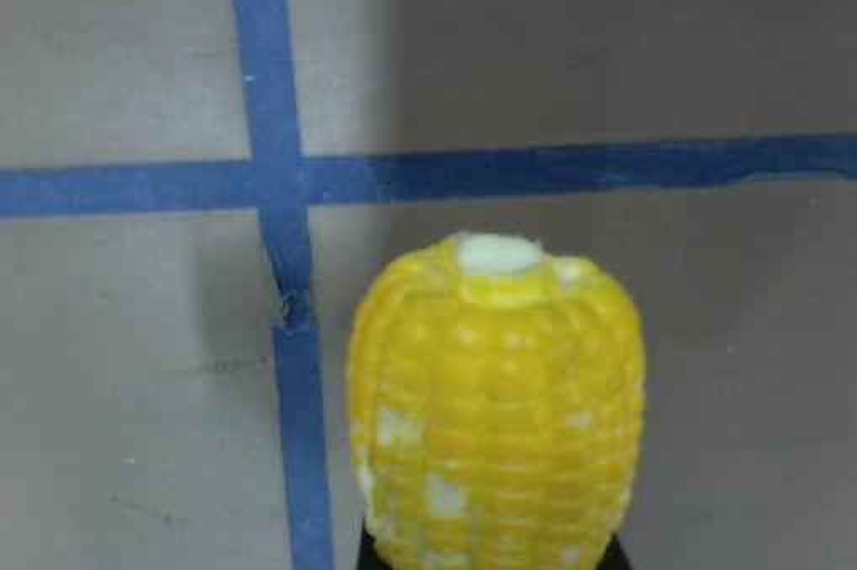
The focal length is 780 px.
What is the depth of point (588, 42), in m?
0.153
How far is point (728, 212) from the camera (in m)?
0.167
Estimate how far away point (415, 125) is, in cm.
15.6
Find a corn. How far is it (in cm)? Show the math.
Pixel: (497, 367)
Endpoints: (354, 456), (635, 456)
Size in the image = 635 - 354 = 281 px
Physical size: about 4.3 cm
Depth = focal length * physical size / size in the image = 780 * 4.3 / 281 = 11.9 cm
